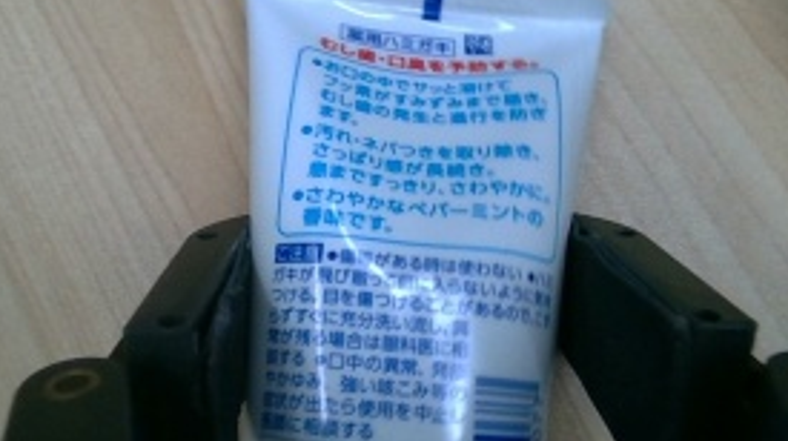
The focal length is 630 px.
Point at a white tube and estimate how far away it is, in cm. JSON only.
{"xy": [419, 118], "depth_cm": 8.1}
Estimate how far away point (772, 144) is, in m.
0.111
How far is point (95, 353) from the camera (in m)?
0.108
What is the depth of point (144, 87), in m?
0.112
